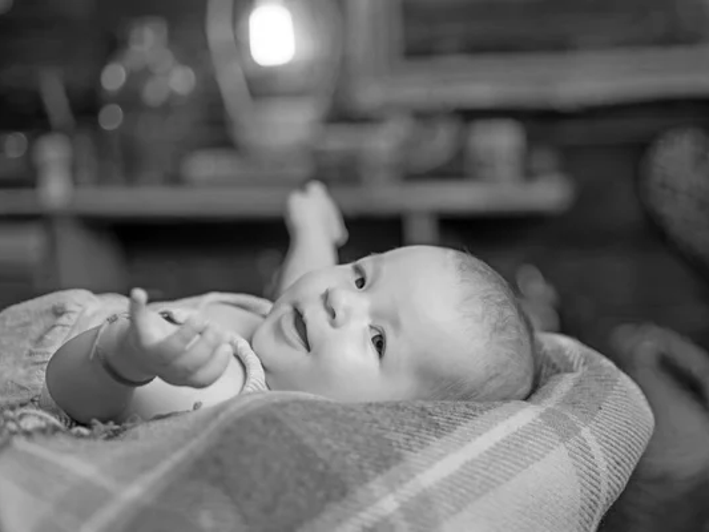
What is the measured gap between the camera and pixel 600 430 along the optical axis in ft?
2.81

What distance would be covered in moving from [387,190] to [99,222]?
0.80 m

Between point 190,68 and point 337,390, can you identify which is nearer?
point 337,390

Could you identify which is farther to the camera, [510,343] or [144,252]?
[144,252]

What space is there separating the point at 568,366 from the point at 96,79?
212 centimetres

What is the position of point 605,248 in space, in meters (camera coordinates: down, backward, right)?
(-0.04, -2.50, 0.61)

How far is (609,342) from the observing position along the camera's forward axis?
2394 millimetres

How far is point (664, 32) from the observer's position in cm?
244

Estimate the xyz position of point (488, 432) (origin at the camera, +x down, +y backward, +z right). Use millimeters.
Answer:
(127, -785, 102)

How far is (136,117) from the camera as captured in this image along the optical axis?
8.58 ft

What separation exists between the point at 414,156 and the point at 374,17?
38 cm

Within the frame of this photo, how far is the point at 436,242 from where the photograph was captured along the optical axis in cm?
235

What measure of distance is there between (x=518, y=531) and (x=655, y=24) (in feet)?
6.41

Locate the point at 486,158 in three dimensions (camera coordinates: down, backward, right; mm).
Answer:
(-243, -2339, 299)

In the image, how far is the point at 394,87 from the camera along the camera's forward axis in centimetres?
256

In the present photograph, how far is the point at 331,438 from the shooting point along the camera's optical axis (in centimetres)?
73

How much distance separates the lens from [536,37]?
2.51 metres

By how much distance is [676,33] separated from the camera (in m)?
2.43

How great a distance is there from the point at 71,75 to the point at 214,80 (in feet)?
1.42

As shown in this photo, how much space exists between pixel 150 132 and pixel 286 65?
0.38 metres
